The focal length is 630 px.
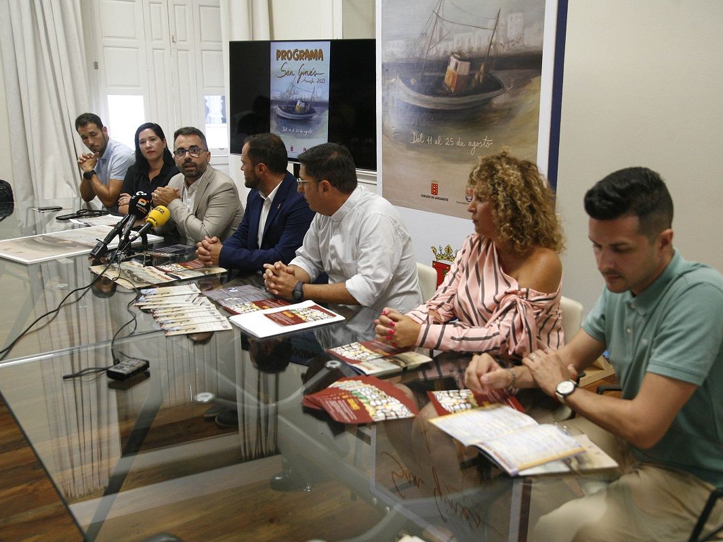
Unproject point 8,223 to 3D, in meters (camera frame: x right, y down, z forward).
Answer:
(-2.14, -0.29, 3.84)

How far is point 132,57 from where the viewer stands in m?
6.40

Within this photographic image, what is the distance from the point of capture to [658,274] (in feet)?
4.33

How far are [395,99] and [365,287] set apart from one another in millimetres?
1702

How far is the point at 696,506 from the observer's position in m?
1.09

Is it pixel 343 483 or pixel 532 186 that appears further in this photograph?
pixel 532 186

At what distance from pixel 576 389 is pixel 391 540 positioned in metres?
0.55

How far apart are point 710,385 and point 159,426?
1185mm

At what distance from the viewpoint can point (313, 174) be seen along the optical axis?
2503 millimetres

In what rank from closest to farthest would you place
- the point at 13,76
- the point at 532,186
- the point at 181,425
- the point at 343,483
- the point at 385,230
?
the point at 343,483 → the point at 181,425 → the point at 532,186 → the point at 385,230 → the point at 13,76

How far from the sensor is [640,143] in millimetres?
2940

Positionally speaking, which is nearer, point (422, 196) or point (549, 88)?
point (549, 88)

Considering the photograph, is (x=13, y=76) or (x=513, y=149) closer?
(x=513, y=149)

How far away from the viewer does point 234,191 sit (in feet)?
11.6

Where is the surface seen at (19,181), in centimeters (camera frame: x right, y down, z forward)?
(-328, -85, 606)

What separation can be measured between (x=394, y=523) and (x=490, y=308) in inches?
36.5

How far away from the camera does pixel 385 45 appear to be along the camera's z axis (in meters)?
3.65

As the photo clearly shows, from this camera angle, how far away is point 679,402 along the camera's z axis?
1.22 meters

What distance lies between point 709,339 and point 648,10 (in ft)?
7.06

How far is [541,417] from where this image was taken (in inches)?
54.6

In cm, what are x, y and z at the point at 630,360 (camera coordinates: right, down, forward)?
(61, 20, 142)

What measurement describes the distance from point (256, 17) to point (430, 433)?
5890 mm

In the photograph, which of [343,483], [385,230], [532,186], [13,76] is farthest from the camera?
[13,76]
